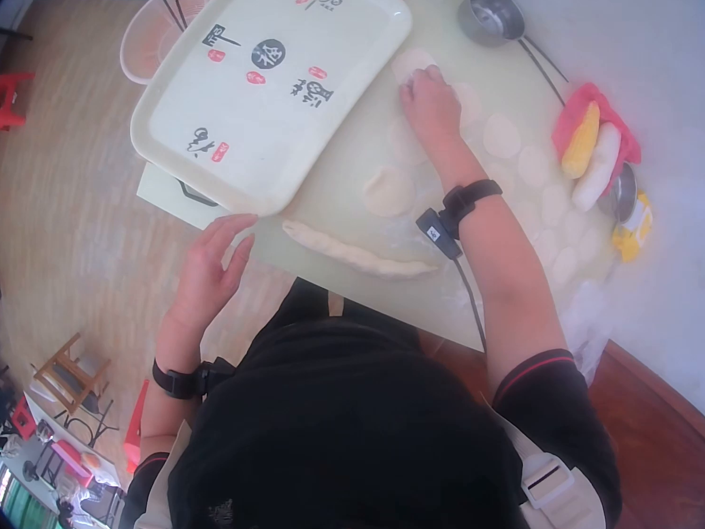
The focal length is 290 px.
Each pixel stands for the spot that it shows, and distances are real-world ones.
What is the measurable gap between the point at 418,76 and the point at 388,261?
0.275 m

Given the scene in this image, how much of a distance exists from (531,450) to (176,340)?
34.4 cm

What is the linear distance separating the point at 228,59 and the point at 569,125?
62.1 centimetres

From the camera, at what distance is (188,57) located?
0.953 ft

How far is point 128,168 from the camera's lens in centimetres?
92.1

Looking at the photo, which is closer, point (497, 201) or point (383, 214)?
point (497, 201)

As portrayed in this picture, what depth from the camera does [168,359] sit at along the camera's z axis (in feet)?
0.876

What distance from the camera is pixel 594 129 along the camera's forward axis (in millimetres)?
377

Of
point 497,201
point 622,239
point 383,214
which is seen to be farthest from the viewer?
point 622,239

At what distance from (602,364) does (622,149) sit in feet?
1.595

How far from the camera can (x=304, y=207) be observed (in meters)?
0.396

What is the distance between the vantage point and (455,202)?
308mm

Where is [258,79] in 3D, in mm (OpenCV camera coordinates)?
(-132, -252, 325)

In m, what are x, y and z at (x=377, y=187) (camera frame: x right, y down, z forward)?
(0.036, -0.111, 0.410)

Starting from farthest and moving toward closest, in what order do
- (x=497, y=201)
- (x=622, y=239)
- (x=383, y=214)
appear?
(x=622, y=239) > (x=383, y=214) > (x=497, y=201)

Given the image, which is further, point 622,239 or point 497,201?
point 622,239

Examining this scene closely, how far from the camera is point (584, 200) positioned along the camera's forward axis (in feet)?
1.428

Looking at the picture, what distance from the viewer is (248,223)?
0.315 m

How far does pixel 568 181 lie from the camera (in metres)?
0.442

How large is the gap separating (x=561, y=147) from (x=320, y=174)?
46.1cm

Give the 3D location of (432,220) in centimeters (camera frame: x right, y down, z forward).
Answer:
(10.1, -5.5, 35.4)

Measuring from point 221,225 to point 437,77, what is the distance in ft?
1.049
